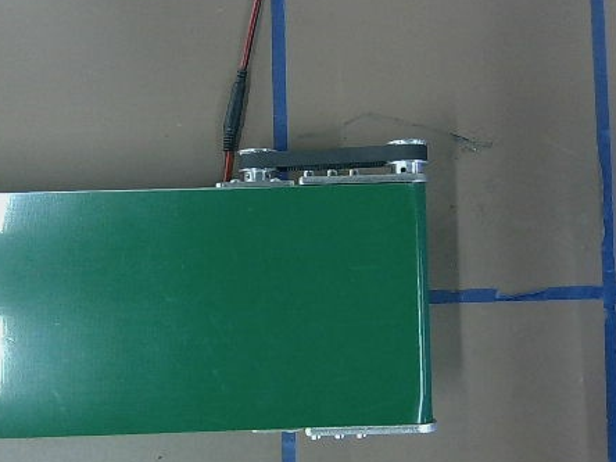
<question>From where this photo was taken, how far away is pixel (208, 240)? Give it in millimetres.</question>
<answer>It's roughly 398 millimetres from the lens.</answer>
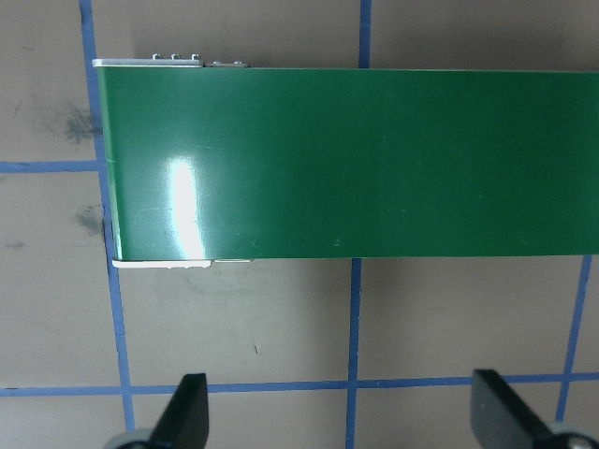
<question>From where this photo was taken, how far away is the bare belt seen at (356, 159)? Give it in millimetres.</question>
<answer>It's roughly 344 millimetres from the lens.</answer>
